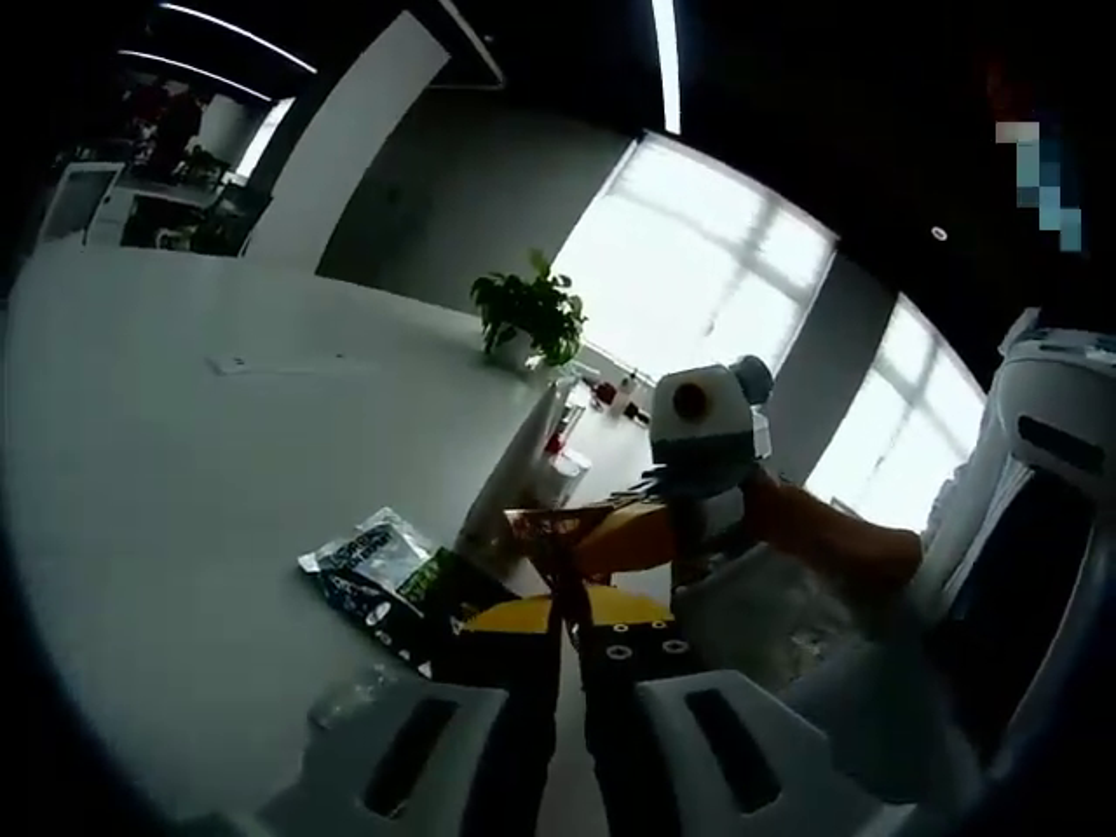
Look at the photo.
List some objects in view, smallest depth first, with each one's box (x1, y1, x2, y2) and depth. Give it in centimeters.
- black snack bag: [298, 507, 516, 677]; 23.3 cm
- green potted plant: [471, 249, 586, 370]; 105.5 cm

